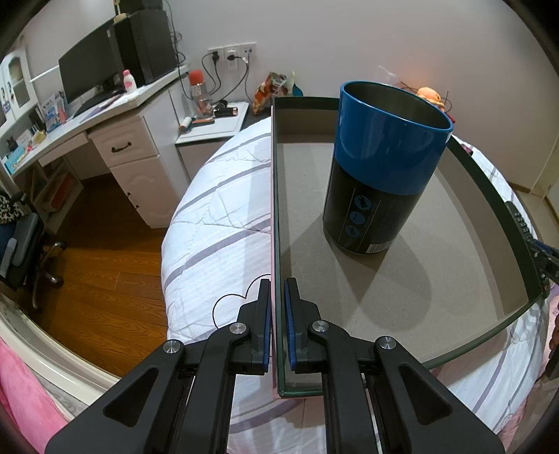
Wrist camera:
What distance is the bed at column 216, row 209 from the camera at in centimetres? approx. 19.7 cm
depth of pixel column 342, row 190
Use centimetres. approx. 12.8 cm
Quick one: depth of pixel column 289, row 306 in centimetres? approx. 9.5 cm
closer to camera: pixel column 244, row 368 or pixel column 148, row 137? pixel column 244, row 368
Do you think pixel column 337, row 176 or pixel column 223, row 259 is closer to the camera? pixel column 337, row 176
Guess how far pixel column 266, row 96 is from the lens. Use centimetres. approx. 93.1 cm
